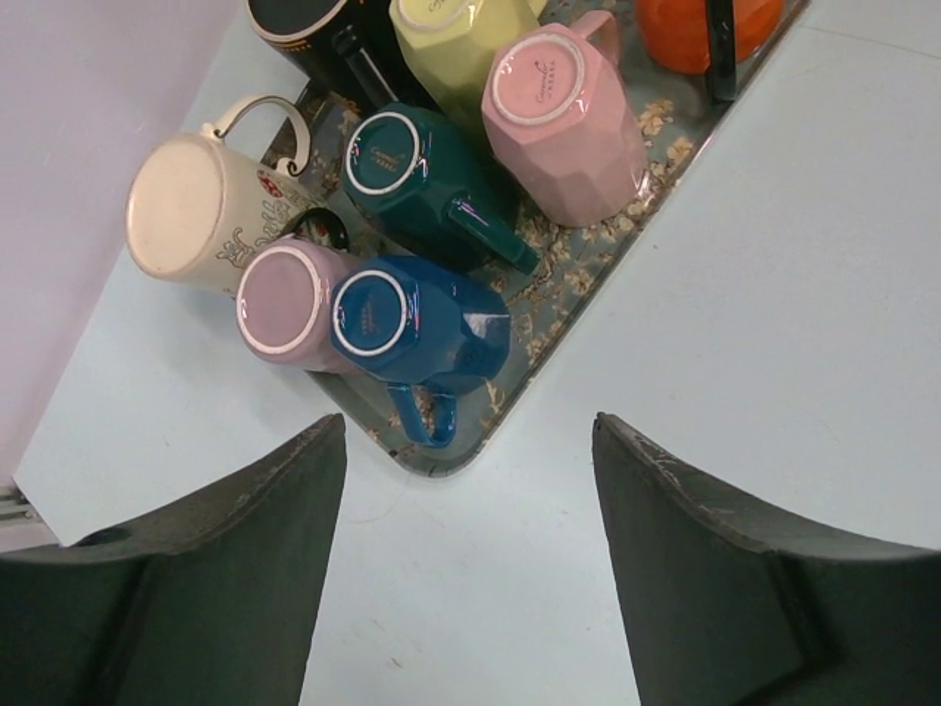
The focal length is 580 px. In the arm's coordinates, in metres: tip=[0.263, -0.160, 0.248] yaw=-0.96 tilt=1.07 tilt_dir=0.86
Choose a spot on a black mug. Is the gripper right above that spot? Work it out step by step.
Black mug: at (341, 43)
Going straight down, the gripper lands at: (626, 431)
Offset right in the picture ≈ -0.141 m
Offset up in the picture ≈ 0.236 m
Picture right, in the arm's axes = (cos(yaw), sin(yaw)) = (cos(-0.96), sin(-0.96)) = (0.574, -0.819)
Picture up, in the arm's axes = (-sin(yaw), cos(yaw)) = (0.819, 0.574)
Move = offset right × picture right + offset up × picture up = -0.141 × (0.574, -0.819) + 0.236 × (0.819, 0.574) = (0.112, 0.251) m
Target = tip + move = (0.263, -0.160) + (0.112, 0.251) = (0.375, 0.091) m
Length of the move = √(0.112² + 0.251²) = 0.275 m
Lined up (within 0.02 m)? 0.275 ≥ 0.02, so no
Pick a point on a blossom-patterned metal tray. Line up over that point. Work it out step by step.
Blossom-patterned metal tray: at (678, 118)
Going straight down, the gripper lands at: (626, 431)
Offset right in the picture ≈ 0.043 m
Offset up in the picture ≈ 0.197 m
Picture right, in the arm's axes = (cos(yaw), sin(yaw)) = (cos(-0.96), sin(-0.96)) = (0.574, -0.819)
Picture up, in the arm's axes = (-sin(yaw), cos(yaw)) = (0.819, 0.574)
Move = offset right × picture right + offset up × picture up = 0.043 × (0.574, -0.819) + 0.197 × (0.819, 0.574) = (0.186, 0.078) m
Target = tip + move = (0.263, -0.160) + (0.186, 0.078) = (0.449, -0.082) m
Length of the move = √(0.186² + 0.078²) = 0.202 m
Lined up before the move (within 0.02 m)? 0.202 ≥ 0.02, so no
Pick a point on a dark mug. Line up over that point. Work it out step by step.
Dark mug: at (443, 199)
Going straight down, the gripper lands at: (626, 431)
Offset right in the picture ≈ -0.079 m
Offset up in the picture ≈ 0.130 m
Picture right, in the arm's axes = (cos(yaw), sin(yaw)) = (cos(-0.96), sin(-0.96)) = (0.574, -0.819)
Picture up, in the arm's axes = (-sin(yaw), cos(yaw)) = (0.819, 0.574)
Move = offset right × picture right + offset up × picture up = -0.079 × (0.574, -0.819) + 0.130 × (0.819, 0.574) = (0.061, 0.139) m
Target = tip + move = (0.263, -0.160) + (0.061, 0.139) = (0.324, -0.021) m
Length of the move = √(0.061² + 0.139²) = 0.152 m
Lined up before the move (within 0.02 m)? 0.152 ≥ 0.02, so no
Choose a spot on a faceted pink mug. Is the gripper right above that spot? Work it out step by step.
Faceted pink mug: at (560, 124)
Going straight down, the gripper lands at: (626, 431)
Offset right in the picture ≈ -0.006 m
Offset up in the picture ≈ 0.148 m
Picture right, in the arm's axes = (cos(yaw), sin(yaw)) = (cos(-0.96), sin(-0.96)) = (0.574, -0.819)
Picture up, in the arm's axes = (-sin(yaw), cos(yaw)) = (0.819, 0.574)
Move = offset right × picture right + offset up × picture up = -0.006 × (0.574, -0.819) + 0.148 × (0.819, 0.574) = (0.118, 0.090) m
Target = tip + move = (0.263, -0.160) + (0.118, 0.090) = (0.381, -0.070) m
Length of the move = √(0.118² + 0.090²) = 0.148 m
Lined up (within 0.02 m)? 0.148 ≥ 0.02, so no
